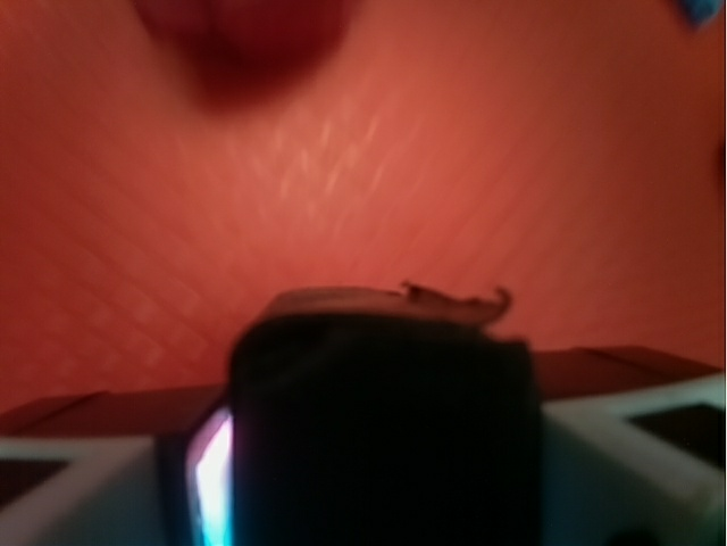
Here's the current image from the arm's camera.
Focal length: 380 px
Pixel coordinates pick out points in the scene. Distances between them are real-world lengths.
- straight-line distance the spot at (255,274) to the spot at (402,207): 0.045 meters
- the spot at (166,345) to the spot at (544,114) straight line: 0.126 meters
- the spot at (48,46) distance to camera: 0.093 meters
